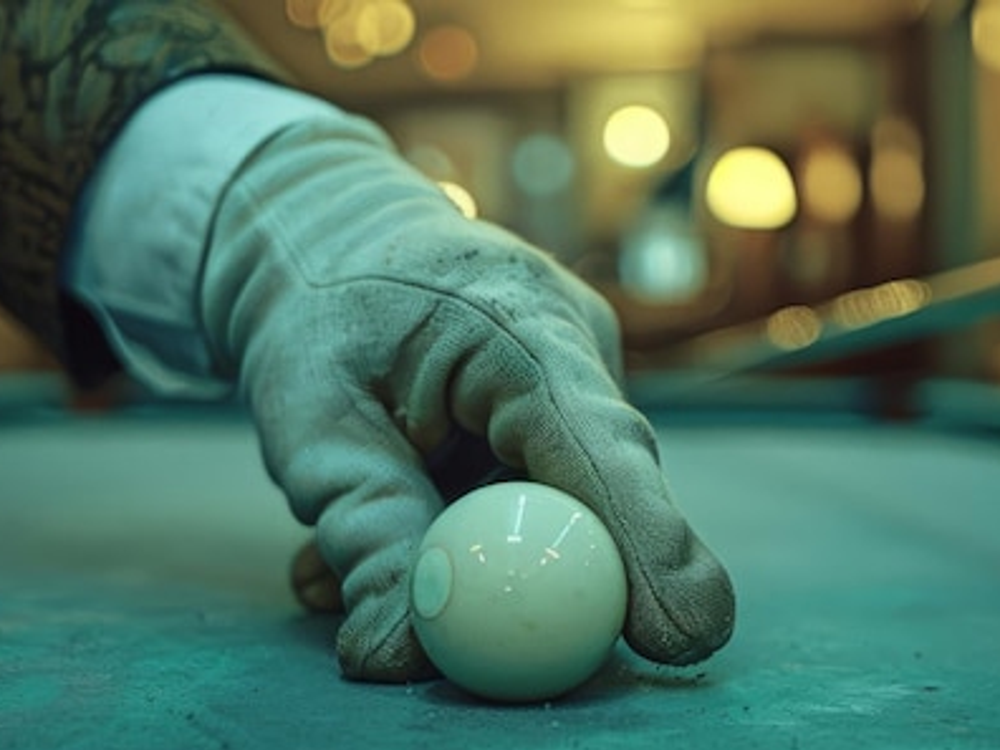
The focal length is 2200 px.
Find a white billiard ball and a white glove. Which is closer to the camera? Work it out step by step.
White billiard ball: at (518, 592), depth ≈ 55.1 cm
White glove: at (428, 382), depth ≈ 61.6 cm
Depths: 55.1 < 61.6
Closer to the camera: white billiard ball
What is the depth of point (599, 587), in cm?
56.3
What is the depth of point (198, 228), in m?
0.695
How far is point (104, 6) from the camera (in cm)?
74.3
